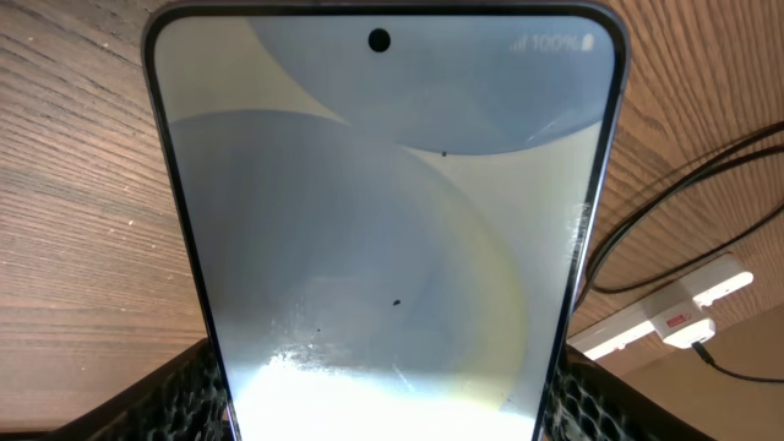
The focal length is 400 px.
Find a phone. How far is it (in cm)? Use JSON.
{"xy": [387, 132], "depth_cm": 6.5}
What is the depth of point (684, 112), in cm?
22.4
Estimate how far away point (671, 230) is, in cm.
33.8
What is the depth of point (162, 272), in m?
0.219
